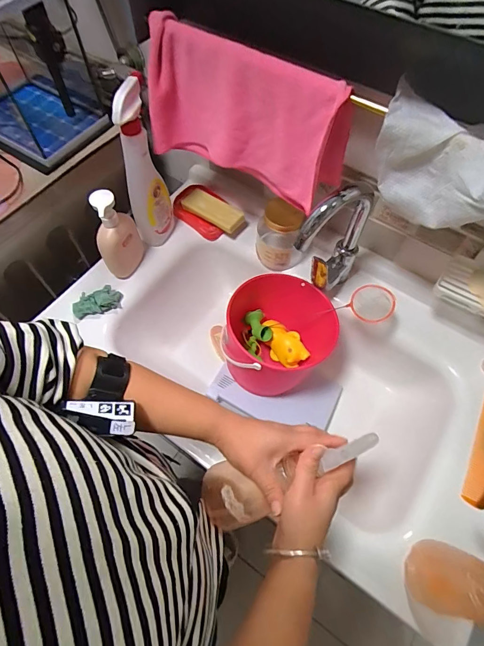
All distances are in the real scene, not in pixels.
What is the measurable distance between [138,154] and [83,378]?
1.339 feet

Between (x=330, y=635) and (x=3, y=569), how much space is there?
4.188 ft

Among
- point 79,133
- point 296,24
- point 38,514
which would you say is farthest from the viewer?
point 79,133

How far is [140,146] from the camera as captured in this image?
23.13 inches

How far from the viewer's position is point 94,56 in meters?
0.75

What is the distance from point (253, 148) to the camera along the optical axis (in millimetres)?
572

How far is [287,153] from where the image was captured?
532mm

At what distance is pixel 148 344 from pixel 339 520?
1.484ft

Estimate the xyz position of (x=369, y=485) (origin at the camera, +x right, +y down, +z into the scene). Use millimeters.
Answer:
(221, 283, 640)

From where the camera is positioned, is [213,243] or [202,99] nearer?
[202,99]

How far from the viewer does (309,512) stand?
0.35 meters

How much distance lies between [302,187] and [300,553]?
475 mm

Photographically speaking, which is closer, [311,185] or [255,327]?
[311,185]

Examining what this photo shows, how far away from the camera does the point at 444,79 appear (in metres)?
0.41

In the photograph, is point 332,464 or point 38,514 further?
point 332,464

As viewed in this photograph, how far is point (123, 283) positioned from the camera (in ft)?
2.37

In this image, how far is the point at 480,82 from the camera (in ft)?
1.36

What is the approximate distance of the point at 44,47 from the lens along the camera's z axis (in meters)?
0.59

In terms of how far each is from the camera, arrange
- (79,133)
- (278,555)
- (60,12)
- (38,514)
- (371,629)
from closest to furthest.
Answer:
(38,514) → (278,555) → (60,12) → (79,133) → (371,629)

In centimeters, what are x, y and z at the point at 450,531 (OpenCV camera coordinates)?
(29.2, 29.2, 51.6)

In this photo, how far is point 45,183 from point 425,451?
2.639 ft

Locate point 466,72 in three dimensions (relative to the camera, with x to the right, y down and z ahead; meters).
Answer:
(0.240, -0.268, 0.393)

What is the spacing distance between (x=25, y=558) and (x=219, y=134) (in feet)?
1.89
